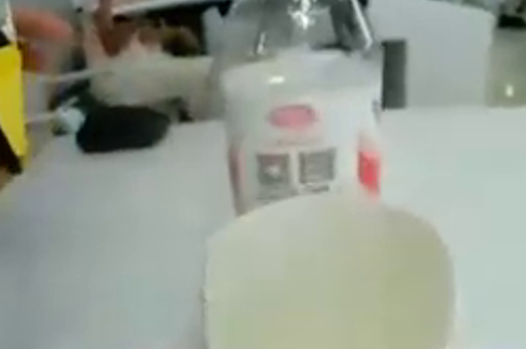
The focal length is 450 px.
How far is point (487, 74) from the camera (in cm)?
187.4
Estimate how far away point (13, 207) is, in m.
0.296
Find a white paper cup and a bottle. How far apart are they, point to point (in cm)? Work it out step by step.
White paper cup: at (329, 289), depth ≈ 9.8 cm
Bottle: at (301, 78), depth ≈ 13.4 cm
Gap in the image plane ≈ 5.6 cm
Depth gap = 13.4 − 9.8 = 3.6 cm
Straight-line distance = √(gap in the image plane² + depth gap²) = √(5.6² + 3.6²) = 6.7 cm
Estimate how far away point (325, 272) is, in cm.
10.3
